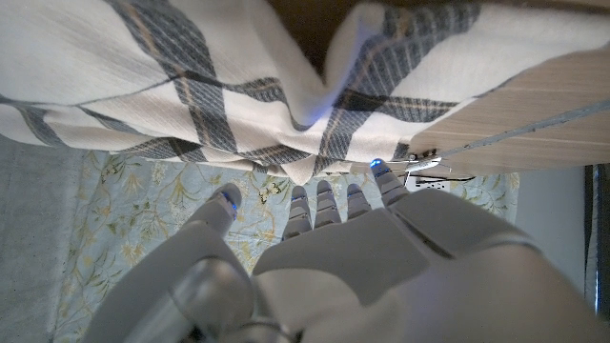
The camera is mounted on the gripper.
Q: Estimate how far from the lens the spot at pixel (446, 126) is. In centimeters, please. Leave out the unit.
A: 23.4
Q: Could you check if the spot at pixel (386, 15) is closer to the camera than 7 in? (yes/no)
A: Yes.
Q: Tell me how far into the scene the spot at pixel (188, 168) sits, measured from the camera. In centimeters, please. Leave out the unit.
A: 83.6
